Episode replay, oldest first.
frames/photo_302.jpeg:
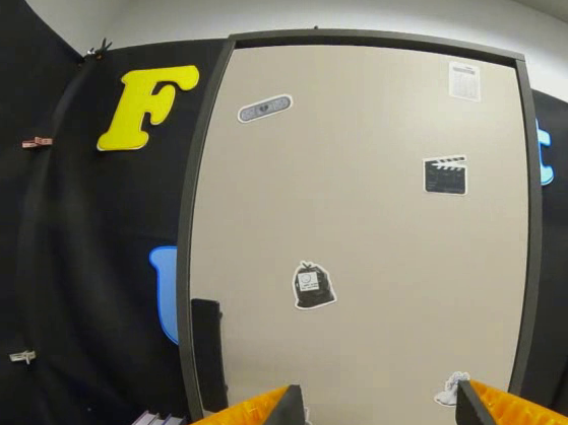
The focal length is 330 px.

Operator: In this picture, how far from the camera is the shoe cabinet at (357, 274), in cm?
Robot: about 30.0 cm
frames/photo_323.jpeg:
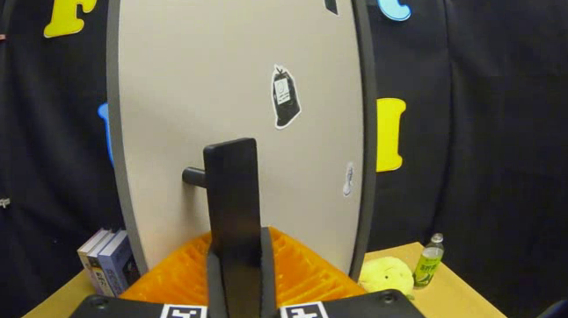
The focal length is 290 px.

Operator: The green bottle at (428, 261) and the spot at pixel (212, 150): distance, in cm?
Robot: about 68.1 cm
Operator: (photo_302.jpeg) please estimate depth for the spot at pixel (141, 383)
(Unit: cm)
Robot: about 72.5 cm
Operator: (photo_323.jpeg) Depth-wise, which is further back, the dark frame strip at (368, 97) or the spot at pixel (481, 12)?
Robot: the spot at pixel (481, 12)
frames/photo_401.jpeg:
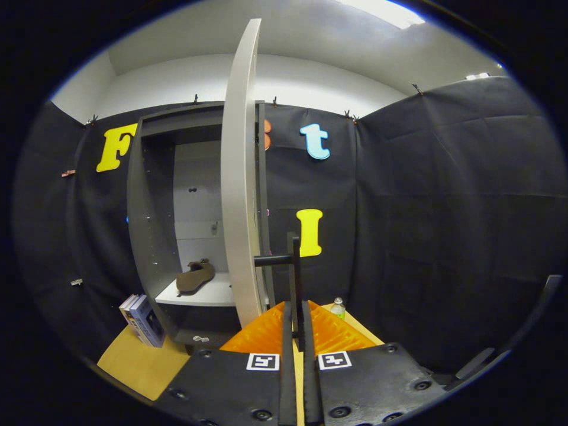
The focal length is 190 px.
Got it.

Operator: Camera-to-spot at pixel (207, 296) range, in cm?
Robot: about 44.6 cm
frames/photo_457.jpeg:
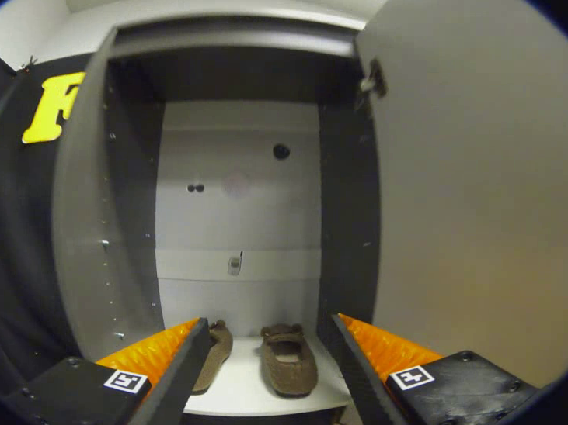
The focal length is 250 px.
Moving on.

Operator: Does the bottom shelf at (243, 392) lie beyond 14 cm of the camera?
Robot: yes
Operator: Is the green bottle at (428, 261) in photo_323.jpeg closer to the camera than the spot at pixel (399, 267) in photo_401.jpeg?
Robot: yes
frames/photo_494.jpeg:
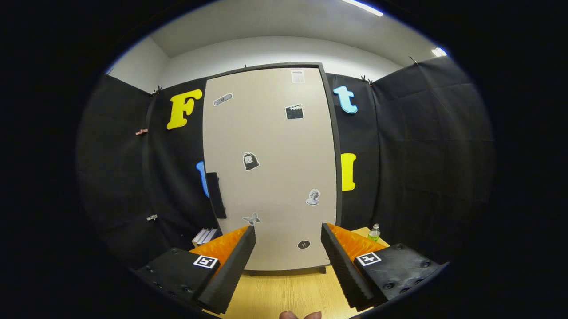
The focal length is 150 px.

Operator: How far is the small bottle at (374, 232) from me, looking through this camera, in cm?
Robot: about 50.6 cm
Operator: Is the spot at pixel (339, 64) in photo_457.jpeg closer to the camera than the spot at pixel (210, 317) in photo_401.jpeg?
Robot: yes
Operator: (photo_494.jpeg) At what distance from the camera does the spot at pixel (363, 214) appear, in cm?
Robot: about 105.8 cm
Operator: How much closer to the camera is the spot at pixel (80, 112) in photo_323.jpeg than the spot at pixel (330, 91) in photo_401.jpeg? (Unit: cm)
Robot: 48.3 cm
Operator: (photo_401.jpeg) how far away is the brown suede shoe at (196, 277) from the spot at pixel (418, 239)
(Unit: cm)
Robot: about 93.3 cm
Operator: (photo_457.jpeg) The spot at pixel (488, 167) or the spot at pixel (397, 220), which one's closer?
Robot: the spot at pixel (488, 167)
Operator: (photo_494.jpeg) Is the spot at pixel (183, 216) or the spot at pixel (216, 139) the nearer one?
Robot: the spot at pixel (216, 139)
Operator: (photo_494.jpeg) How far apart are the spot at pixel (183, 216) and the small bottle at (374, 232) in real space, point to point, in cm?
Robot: about 106.4 cm
